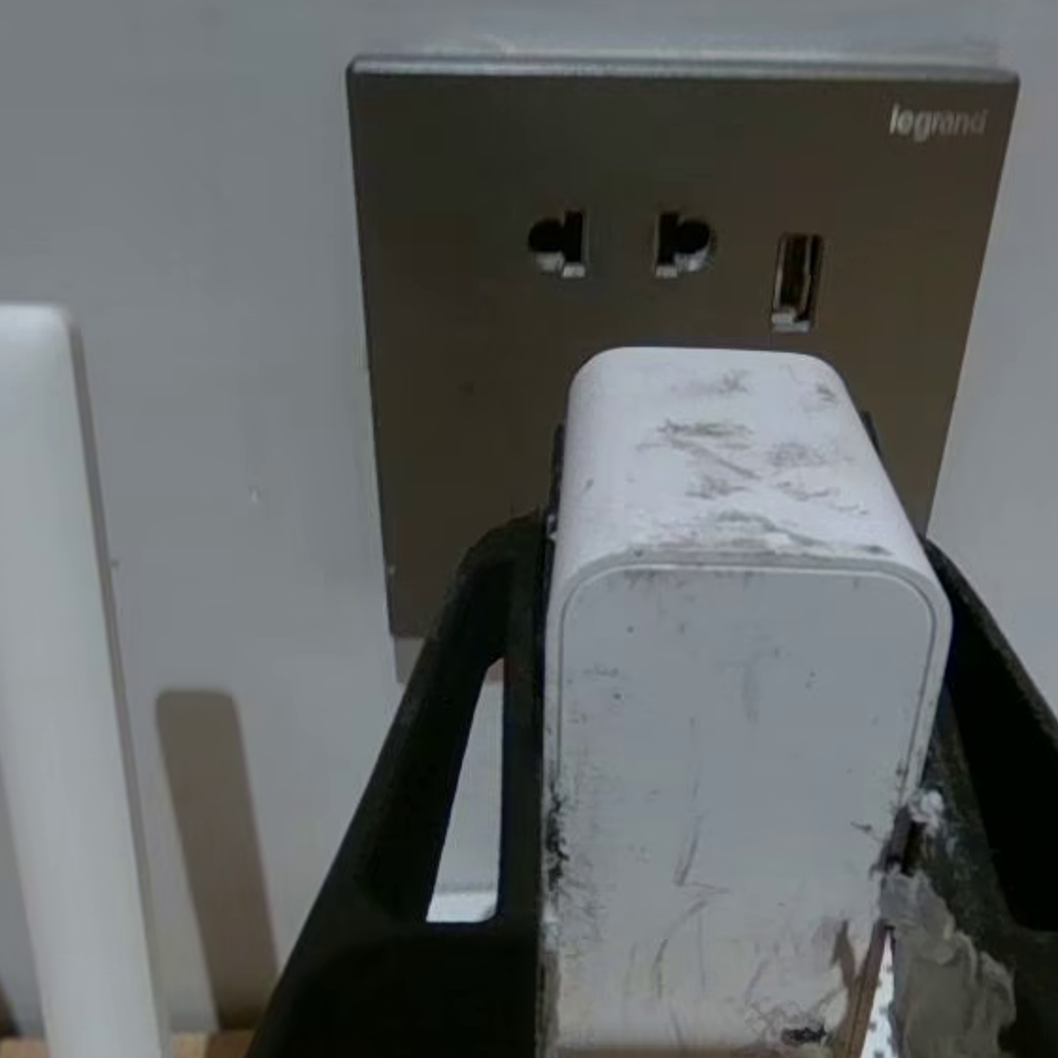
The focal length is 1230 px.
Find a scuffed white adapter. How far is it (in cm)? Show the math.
Location: (742, 723)
Opposite edges: (544, 734), (931, 740)
Size in the image = √((931 - 544)² + (740 - 734)²) = 387 px
Real size ≈ 2.9 cm
Depth = focal length × real size / size in the image = 1230 × 2.9 / 387 = 9.2 cm
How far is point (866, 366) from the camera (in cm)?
18.5
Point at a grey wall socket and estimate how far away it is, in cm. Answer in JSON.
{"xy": [681, 270], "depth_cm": 17.4}
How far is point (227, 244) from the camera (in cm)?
17.7
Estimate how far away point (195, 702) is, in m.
0.217
